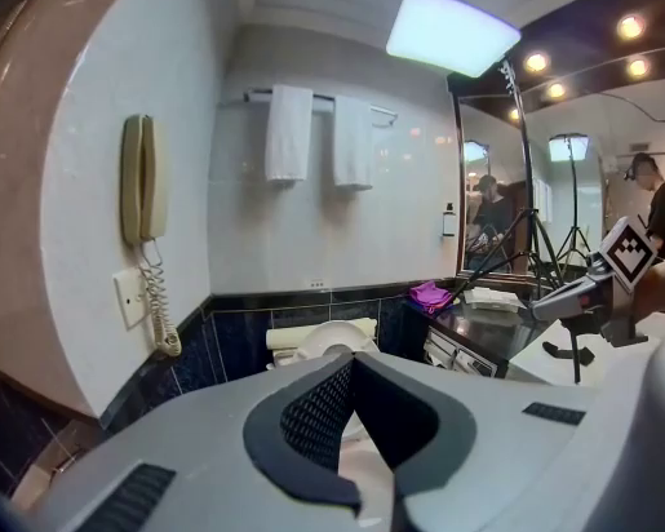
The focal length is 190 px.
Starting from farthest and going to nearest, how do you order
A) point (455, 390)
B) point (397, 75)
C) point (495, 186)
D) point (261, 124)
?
point (495, 186) → point (397, 75) → point (261, 124) → point (455, 390)

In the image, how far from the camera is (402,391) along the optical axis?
7.1 centimetres

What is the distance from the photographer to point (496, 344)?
469 mm

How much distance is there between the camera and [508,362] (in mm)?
385

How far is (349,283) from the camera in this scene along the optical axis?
80.1 cm

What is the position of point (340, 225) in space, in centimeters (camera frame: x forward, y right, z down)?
(74.9, 2.9, -15.9)

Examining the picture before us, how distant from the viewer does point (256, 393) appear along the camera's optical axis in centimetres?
7.2

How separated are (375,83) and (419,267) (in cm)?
90.6

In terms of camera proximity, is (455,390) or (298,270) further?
(298,270)

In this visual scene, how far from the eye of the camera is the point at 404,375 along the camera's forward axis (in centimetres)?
8.1

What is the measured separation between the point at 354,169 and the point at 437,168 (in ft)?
1.653

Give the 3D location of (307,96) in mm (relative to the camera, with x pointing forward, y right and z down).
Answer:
(553, -99, -598)

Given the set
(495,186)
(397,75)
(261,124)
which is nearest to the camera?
(261,124)

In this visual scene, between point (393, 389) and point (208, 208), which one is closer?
point (393, 389)

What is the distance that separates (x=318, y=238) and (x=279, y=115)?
1.499 feet

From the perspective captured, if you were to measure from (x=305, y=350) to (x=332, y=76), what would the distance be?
1.071 m

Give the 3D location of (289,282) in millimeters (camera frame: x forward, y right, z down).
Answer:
(740, -162, 62)

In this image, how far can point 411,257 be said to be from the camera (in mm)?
857

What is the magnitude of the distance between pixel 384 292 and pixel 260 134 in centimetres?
81.4

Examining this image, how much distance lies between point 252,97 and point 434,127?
857 millimetres

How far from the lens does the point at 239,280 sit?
0.693 m

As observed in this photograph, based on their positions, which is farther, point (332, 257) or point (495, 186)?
point (495, 186)

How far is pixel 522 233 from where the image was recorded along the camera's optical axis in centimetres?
75.2
